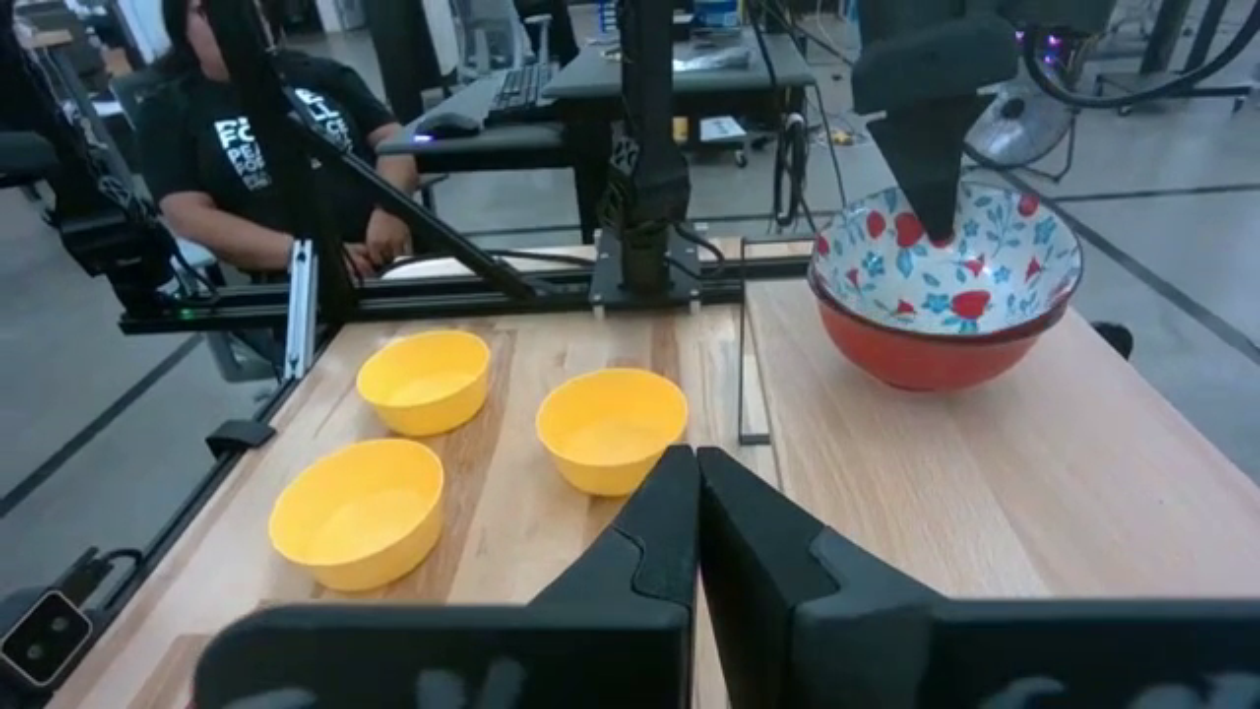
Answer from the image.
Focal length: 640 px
What does the yellow bowl at (357,515) measure across, in centimetres? -> 11.8
What's the depth to the yellow bowl at (357,515), in centimetres? -> 48.5
